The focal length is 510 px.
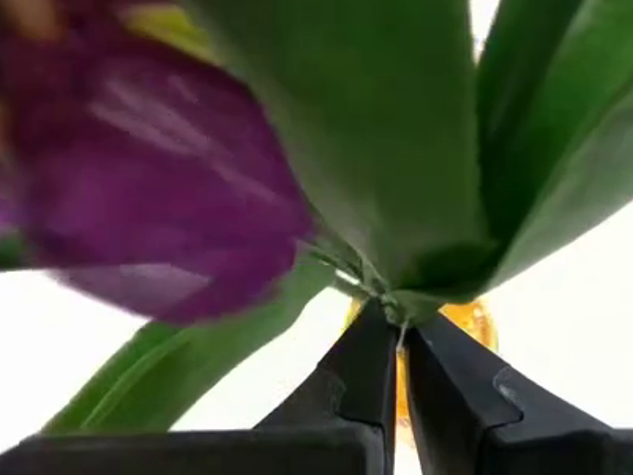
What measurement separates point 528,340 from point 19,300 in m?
0.36

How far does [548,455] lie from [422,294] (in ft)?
0.16

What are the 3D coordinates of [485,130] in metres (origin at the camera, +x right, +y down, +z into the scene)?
(0.026, -0.017, 0.078)

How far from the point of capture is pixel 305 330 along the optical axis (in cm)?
32.1

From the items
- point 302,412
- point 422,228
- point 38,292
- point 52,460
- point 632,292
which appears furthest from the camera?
point 38,292

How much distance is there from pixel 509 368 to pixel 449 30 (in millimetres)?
48

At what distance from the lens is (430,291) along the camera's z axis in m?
0.09

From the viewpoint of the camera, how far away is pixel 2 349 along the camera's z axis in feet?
1.24

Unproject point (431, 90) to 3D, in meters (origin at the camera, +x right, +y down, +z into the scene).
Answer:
(0.016, -0.020, 0.070)

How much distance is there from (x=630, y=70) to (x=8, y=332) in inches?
16.81

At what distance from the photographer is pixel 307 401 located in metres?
0.07

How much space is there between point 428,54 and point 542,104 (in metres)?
0.02

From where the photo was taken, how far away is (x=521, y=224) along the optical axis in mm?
80

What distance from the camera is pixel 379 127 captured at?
0.07 m

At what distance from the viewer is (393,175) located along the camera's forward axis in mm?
78

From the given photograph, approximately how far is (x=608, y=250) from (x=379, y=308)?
25.8cm

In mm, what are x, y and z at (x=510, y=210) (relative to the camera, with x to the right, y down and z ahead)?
(31, -4, 80)

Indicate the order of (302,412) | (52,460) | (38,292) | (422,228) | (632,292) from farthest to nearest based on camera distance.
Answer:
(38,292)
(632,292)
(422,228)
(302,412)
(52,460)

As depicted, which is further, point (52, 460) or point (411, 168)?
point (411, 168)

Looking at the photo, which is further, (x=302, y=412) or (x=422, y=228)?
(x=422, y=228)

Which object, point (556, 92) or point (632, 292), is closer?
point (556, 92)

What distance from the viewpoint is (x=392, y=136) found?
7.5 cm

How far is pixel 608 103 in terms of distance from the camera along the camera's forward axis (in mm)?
69
